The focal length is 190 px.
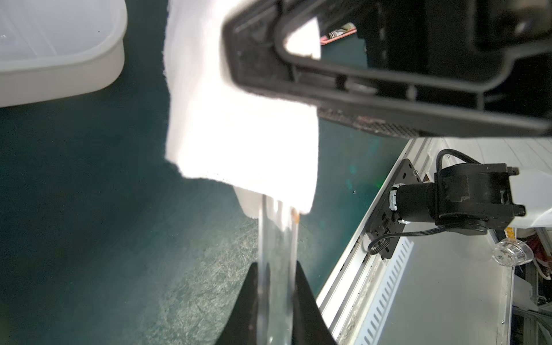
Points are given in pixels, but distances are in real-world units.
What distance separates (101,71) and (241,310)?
19.5 cm

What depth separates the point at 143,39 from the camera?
0.212 metres

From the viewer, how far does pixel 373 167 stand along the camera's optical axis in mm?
365

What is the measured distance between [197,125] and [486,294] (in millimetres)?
780

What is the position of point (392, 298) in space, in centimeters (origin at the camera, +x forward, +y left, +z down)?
(32.4, -20.0, 20.7)

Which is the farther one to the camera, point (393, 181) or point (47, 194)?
point (393, 181)

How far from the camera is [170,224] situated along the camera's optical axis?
19.4 cm

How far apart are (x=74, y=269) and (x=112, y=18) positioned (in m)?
0.187

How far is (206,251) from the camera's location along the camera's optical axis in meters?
0.206

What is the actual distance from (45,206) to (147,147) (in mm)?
85

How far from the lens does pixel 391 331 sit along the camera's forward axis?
0.311 meters

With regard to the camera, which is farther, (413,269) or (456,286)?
(456,286)

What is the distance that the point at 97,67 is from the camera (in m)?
0.147

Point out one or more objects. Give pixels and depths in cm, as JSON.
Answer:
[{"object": "white cloth", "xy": [239, 120], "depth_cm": 6.0}]

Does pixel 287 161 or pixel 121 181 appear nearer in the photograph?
pixel 287 161

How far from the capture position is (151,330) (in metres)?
0.174

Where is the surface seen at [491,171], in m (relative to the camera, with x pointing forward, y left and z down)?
(0.257, -0.292, 0.006)

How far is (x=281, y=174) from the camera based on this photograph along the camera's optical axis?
6.9cm
